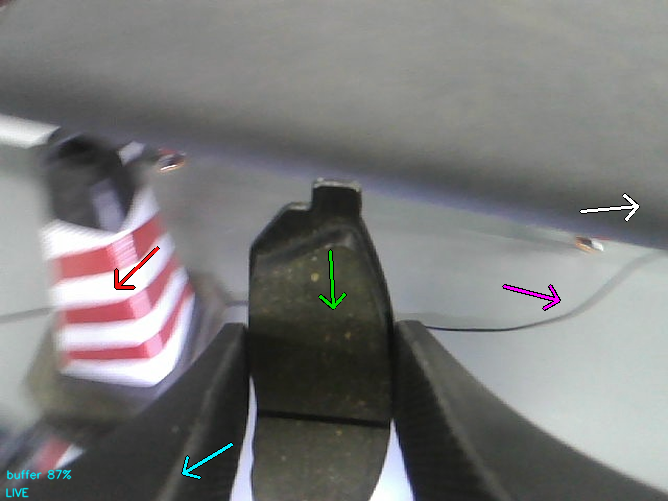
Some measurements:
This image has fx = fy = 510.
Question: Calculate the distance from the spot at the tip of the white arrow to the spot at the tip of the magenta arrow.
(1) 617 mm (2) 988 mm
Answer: (2)

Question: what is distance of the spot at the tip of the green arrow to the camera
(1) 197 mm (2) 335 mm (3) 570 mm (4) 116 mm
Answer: (4)

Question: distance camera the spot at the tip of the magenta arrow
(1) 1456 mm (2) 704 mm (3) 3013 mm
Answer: (1)

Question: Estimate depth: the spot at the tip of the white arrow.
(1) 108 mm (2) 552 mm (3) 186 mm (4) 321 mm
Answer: (2)

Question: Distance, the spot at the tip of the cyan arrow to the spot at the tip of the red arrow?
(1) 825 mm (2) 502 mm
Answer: (1)

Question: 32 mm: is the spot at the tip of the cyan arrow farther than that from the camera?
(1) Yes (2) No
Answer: (1)

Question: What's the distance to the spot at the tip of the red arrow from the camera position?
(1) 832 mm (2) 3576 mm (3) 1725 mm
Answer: (1)

